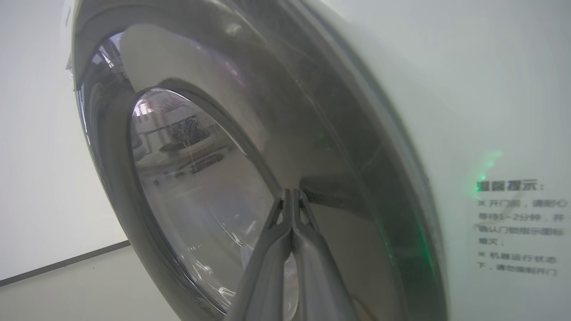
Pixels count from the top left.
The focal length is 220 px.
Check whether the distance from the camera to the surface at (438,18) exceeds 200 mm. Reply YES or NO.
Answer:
NO
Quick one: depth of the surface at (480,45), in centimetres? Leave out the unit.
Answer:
7.7
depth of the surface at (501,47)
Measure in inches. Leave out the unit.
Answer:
3.1
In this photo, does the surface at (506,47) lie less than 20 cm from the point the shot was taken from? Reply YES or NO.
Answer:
YES
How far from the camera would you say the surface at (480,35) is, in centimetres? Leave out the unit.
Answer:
7.7
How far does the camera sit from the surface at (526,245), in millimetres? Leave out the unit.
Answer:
98
